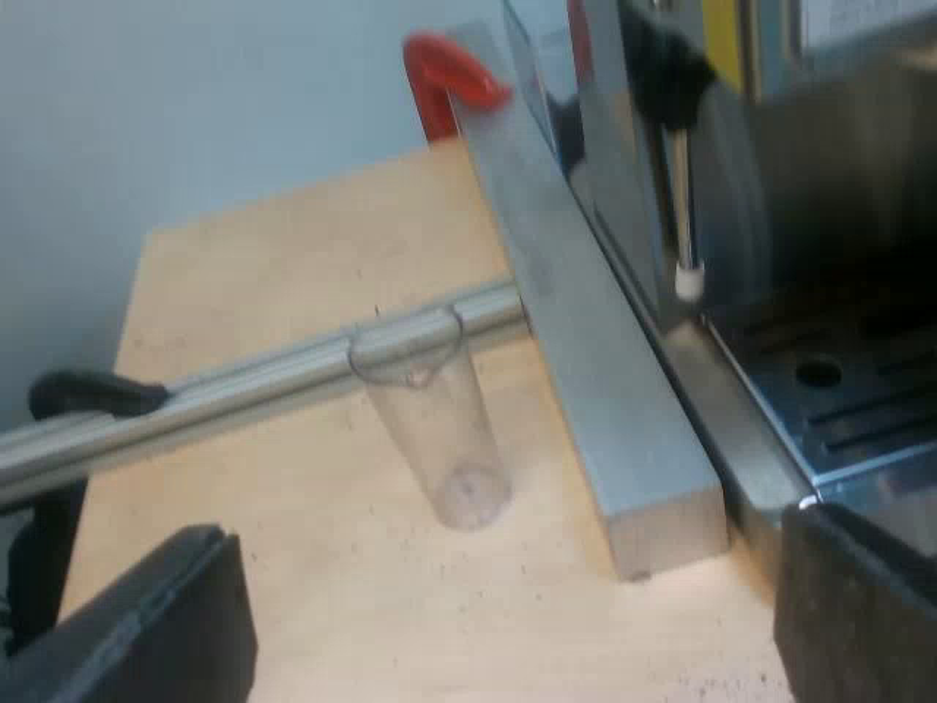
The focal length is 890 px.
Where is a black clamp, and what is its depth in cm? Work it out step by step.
Pixel: (88, 393)
Edges: (28, 396), (168, 390)
Size in pixels = √((168 - 28)² + (396 - 390)²) = 140 px
Actual size ≈ 8.9 cm
Distance from the camera = focal length · actual size / size in pixels = 890 · 8.9 / 140 = 56.6 cm
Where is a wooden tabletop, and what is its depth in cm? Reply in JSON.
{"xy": [249, 293], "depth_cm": 63.8}
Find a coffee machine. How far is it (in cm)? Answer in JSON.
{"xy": [820, 191], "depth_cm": 39.3}
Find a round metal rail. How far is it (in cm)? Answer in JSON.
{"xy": [249, 388], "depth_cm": 52.7}
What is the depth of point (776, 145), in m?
0.37
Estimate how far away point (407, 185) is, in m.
0.70
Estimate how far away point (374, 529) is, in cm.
45.2
